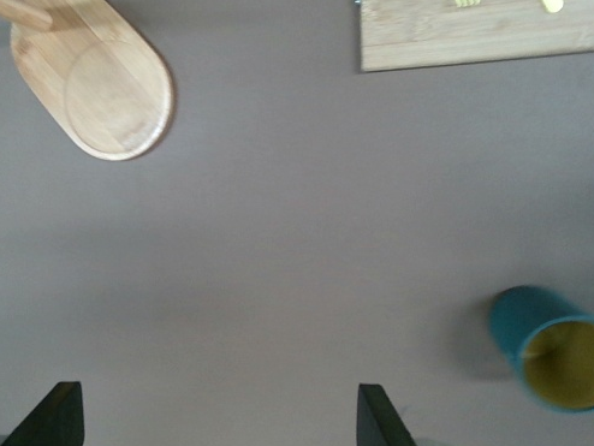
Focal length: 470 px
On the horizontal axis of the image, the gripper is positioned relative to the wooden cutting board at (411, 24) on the left.
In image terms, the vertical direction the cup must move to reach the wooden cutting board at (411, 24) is up.
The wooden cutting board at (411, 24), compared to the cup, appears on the left side in the image.
